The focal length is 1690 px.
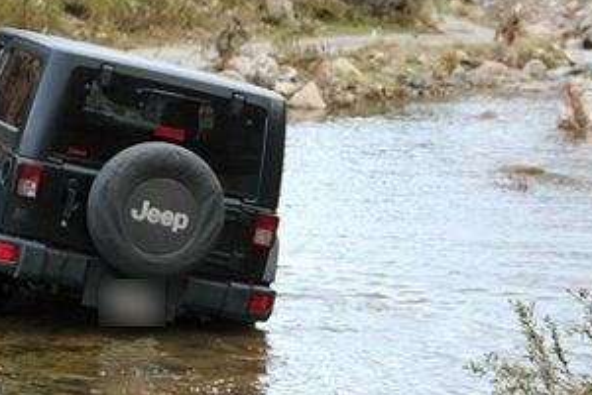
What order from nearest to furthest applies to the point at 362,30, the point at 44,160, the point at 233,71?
the point at 44,160 → the point at 233,71 → the point at 362,30

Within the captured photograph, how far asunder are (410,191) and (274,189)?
33.7 feet

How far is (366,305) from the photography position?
12.9 metres

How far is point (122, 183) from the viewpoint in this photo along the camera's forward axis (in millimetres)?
9679

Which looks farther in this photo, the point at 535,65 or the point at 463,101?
the point at 535,65

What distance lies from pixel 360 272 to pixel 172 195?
4904 mm

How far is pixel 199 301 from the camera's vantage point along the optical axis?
10329 millimetres

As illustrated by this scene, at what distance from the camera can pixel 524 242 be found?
1692 centimetres

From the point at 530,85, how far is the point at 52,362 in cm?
3325

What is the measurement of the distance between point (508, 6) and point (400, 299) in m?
43.6

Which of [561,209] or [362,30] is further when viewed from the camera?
[362,30]

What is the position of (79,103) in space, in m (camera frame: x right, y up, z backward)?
(-1.28, 0.56, -9.97)

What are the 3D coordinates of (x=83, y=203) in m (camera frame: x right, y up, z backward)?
(-1.26, -0.03, -9.97)

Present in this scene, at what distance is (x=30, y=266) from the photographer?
986 centimetres

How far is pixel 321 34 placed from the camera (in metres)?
49.0

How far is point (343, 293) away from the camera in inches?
524

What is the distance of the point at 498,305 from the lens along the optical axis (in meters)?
13.2

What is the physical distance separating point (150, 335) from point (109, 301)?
50 cm

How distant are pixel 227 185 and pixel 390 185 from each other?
10.8 m

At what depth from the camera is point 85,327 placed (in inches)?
420

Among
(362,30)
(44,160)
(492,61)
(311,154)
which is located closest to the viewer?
(44,160)

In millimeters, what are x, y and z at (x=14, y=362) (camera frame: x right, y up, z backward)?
(-1580, -928, -9452)

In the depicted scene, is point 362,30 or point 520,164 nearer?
point 520,164
